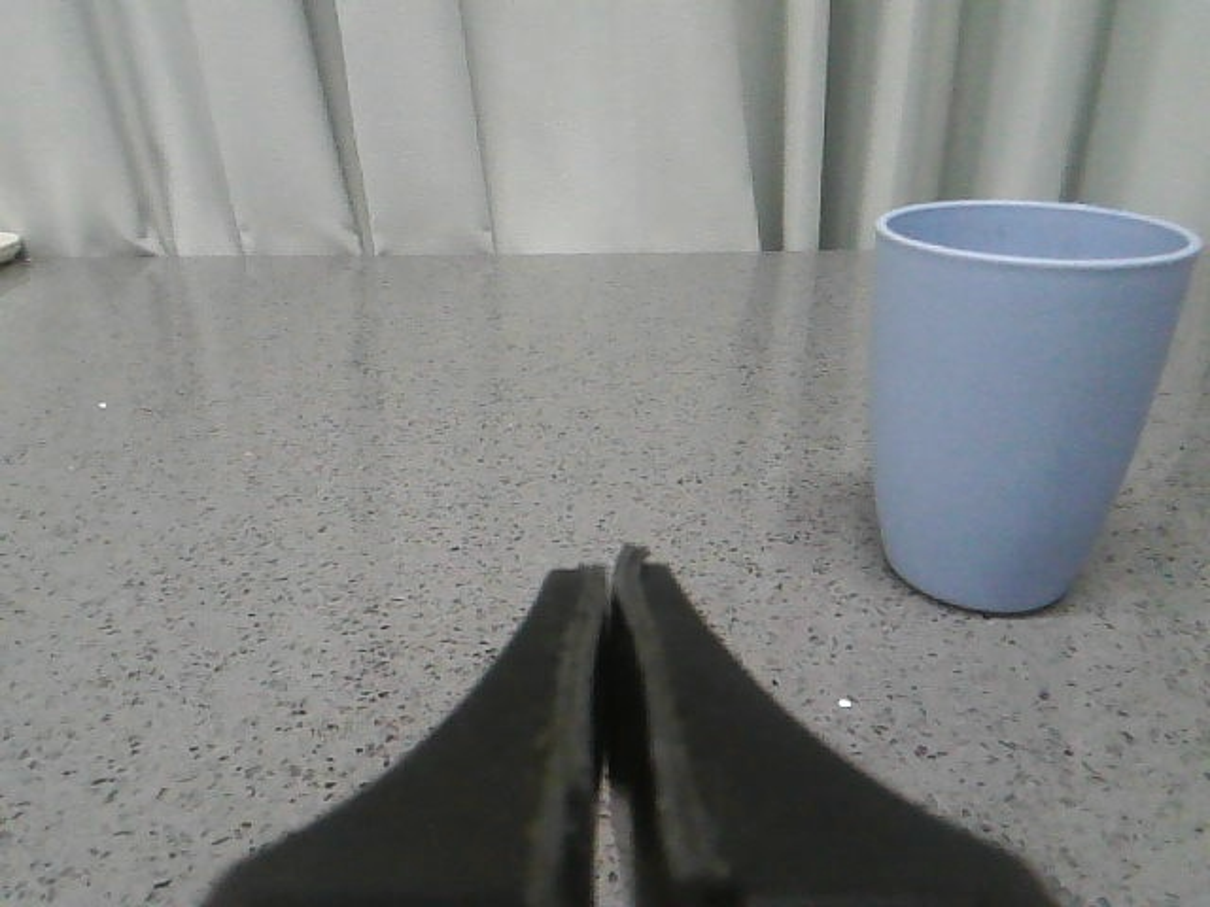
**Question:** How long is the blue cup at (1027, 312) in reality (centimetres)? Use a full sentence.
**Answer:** Judging from the image, the blue cup at (1027, 312) is about 12.0 cm long.

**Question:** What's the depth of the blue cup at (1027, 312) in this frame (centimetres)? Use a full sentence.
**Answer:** The blue cup at (1027, 312) appears at a camera distance of 21.7 cm.

